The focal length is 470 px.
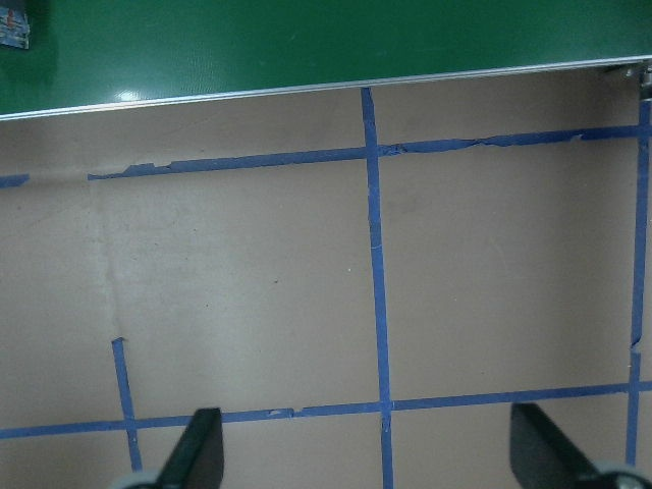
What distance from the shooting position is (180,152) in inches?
16.28

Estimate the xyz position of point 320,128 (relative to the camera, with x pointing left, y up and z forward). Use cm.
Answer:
(0.7, 10.0, 41.0)

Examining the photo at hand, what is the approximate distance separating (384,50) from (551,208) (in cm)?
21.2

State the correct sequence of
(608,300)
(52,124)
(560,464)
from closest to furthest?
1. (560,464)
2. (52,124)
3. (608,300)

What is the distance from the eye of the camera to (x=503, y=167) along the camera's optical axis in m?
0.417

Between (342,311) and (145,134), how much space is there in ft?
0.770

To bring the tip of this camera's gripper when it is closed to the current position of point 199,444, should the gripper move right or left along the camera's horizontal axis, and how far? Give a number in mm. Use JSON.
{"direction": "left", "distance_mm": 45}

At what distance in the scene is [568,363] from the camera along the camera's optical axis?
44.9cm

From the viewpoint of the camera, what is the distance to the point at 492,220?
0.425 metres

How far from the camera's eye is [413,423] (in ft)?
1.507

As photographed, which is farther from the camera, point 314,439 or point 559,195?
point 314,439

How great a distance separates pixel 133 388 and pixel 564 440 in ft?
1.386

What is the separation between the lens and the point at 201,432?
12.9 cm

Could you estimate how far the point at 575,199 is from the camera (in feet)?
1.384

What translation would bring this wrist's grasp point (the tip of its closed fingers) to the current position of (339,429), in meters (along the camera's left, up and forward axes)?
(0.000, -0.122, 0.300)

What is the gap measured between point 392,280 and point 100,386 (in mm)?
296

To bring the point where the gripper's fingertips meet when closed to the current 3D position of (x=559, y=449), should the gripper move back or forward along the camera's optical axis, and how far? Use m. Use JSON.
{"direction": "back", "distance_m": 0.045}

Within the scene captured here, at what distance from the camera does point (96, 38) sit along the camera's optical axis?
332 millimetres

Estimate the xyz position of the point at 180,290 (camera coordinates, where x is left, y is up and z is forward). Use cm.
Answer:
(13.5, -4.3, 43.6)

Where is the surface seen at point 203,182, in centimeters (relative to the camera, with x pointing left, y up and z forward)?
(11.0, 5.4, 41.8)

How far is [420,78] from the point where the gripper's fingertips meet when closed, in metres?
0.252

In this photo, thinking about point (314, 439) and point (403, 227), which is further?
point (314, 439)

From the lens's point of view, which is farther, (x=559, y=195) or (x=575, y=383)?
(x=575, y=383)

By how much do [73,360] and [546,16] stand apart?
0.489 metres

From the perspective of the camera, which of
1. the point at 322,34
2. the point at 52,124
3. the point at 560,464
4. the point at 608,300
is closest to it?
the point at 560,464

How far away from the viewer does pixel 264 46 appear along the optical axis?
331 mm

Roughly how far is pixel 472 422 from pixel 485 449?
3.3cm
